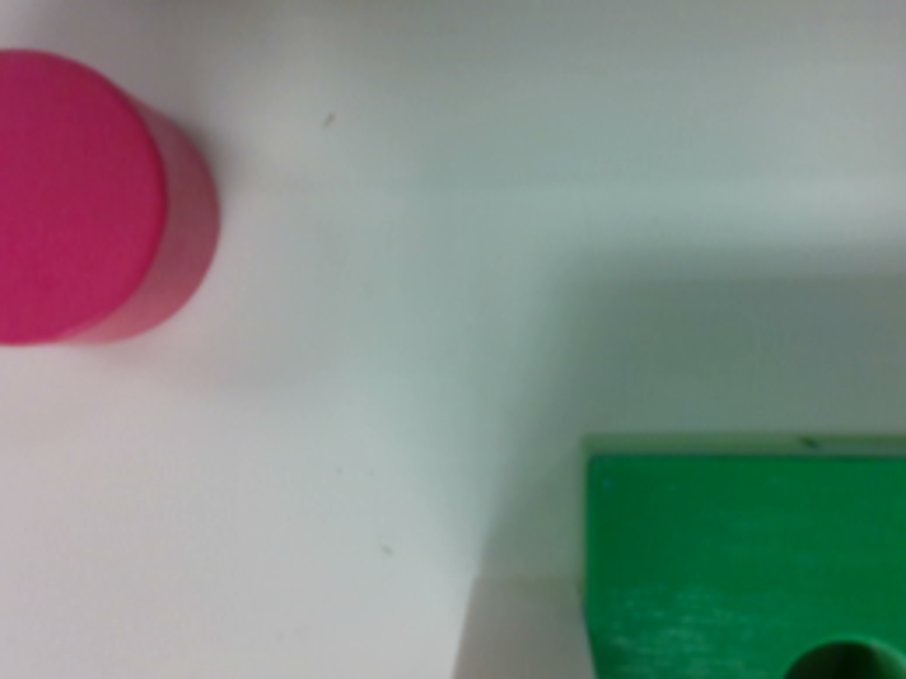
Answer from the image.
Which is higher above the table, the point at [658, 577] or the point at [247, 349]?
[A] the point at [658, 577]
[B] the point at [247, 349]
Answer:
[A]
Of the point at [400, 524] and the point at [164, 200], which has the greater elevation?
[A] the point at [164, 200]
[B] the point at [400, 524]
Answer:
[A]
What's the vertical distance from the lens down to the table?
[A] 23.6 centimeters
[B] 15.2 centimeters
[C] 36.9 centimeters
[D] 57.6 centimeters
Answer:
[B]
